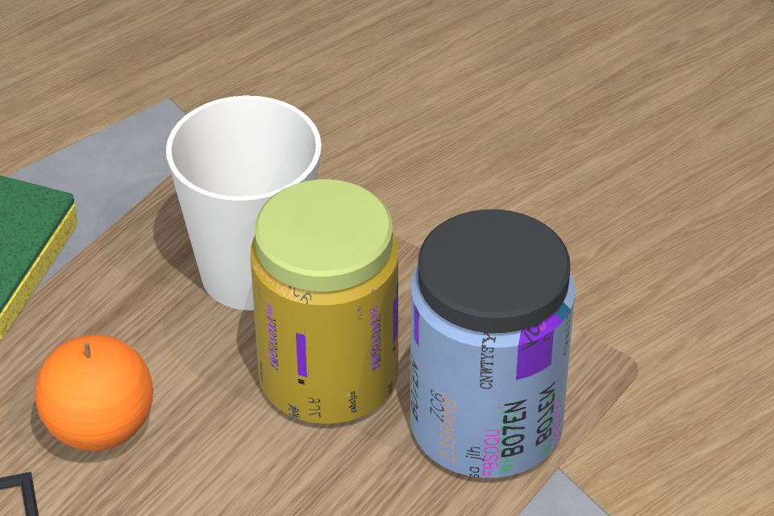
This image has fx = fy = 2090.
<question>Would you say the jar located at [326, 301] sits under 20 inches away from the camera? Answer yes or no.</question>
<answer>No</answer>
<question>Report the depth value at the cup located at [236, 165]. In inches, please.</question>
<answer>47.6 inches</answer>
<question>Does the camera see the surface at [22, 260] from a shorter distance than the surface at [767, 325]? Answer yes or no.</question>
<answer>Yes</answer>
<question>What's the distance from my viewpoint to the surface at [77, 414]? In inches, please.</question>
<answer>43.1 inches</answer>
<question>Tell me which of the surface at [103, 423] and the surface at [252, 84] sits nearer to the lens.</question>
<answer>The surface at [103, 423]</answer>
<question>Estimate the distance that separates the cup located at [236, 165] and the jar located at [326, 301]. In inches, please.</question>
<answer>6.6 inches</answer>
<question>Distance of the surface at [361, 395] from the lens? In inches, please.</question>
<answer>44.4 inches</answer>
